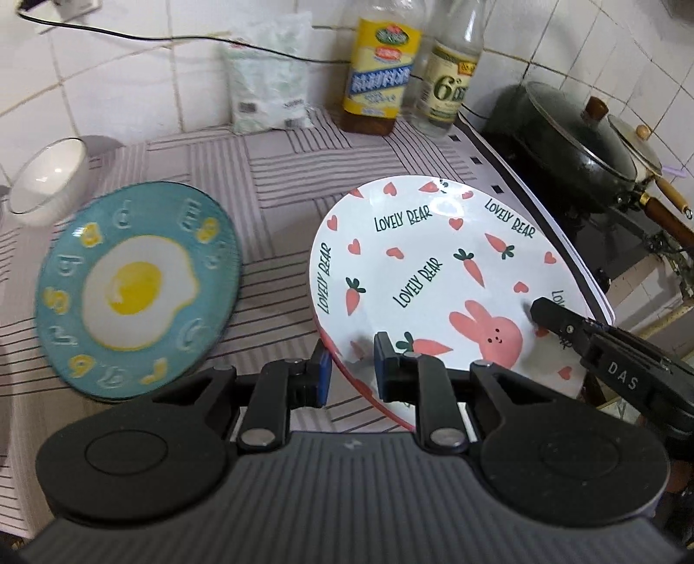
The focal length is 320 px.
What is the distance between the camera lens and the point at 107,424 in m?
0.053

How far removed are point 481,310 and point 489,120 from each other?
0.511 metres

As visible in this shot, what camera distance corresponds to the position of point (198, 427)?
0.060 metres

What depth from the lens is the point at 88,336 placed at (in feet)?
0.644

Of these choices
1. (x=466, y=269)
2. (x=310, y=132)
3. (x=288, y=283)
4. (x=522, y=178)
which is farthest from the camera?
(x=522, y=178)

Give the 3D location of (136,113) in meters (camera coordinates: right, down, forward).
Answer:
(-0.272, -0.197, 0.311)

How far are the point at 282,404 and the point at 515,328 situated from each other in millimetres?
194

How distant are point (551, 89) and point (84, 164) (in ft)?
2.314

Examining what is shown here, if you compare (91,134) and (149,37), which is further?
(91,134)

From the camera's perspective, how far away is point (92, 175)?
0.299m

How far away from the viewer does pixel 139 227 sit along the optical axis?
0.838ft

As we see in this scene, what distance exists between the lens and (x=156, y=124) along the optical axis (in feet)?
1.113

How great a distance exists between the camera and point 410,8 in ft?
0.911

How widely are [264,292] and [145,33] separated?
32.2cm

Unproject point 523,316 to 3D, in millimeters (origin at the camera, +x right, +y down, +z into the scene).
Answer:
(129, 36, 217)

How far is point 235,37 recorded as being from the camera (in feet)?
0.903

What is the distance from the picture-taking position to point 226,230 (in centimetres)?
24.8

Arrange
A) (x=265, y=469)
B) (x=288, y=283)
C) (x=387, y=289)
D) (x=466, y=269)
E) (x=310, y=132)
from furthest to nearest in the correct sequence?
1. (x=310, y=132)
2. (x=288, y=283)
3. (x=466, y=269)
4. (x=387, y=289)
5. (x=265, y=469)

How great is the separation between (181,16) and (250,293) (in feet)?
1.035

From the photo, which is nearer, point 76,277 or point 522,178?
point 76,277

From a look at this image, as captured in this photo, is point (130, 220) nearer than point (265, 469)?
No

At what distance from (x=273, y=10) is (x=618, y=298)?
2.740 ft

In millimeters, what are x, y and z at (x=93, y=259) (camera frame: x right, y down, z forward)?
(-237, -8, 229)
